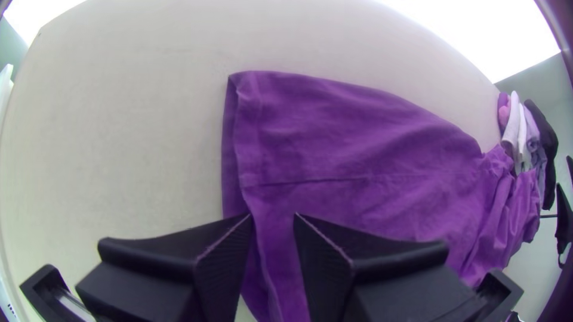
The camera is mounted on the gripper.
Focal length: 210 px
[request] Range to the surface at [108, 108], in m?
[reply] About 0.120 m from the camera.
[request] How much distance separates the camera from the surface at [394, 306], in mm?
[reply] Roughly 30 mm from the viewpoint.
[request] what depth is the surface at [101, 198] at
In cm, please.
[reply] The depth is 11.2 cm.
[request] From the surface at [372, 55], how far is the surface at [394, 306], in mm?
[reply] I'd say 213 mm.
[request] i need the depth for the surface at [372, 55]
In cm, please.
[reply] Approximately 17.0 cm.
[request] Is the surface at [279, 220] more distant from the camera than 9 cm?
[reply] yes
